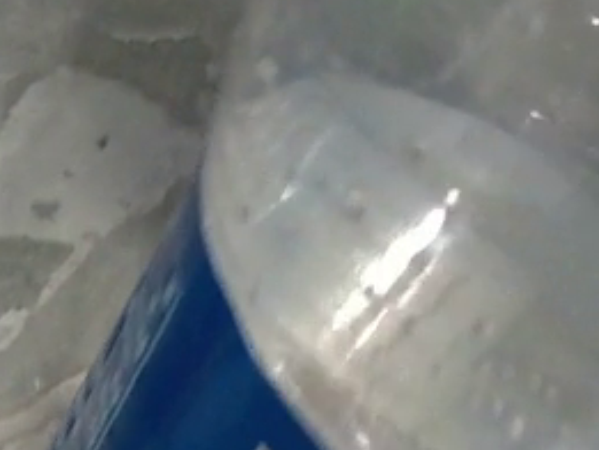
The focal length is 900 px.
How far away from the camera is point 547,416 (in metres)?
0.058

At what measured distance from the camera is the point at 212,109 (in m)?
0.099

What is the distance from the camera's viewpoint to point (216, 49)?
95 millimetres

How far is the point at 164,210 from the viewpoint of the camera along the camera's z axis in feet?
0.349

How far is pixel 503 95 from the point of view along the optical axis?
88 millimetres

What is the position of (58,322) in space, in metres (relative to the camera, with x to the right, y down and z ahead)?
(-0.032, 0.013, 0.118)

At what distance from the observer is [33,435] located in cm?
13.0

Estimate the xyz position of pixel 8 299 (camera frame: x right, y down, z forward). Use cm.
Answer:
(-3.9, 1.0, 11.8)

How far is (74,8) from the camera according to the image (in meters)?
0.096

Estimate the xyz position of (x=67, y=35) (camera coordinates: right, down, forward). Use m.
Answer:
(-0.025, -0.021, 0.097)

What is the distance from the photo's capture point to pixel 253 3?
9.2 cm

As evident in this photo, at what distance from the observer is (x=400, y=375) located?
0.192 feet
